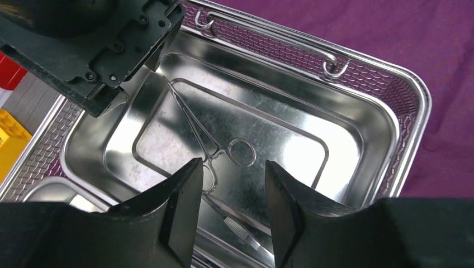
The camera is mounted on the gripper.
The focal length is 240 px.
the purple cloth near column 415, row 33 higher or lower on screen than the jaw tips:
Higher
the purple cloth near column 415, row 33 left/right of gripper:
Right
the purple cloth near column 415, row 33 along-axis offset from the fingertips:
0.144 m
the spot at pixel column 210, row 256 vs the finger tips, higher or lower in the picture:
Lower
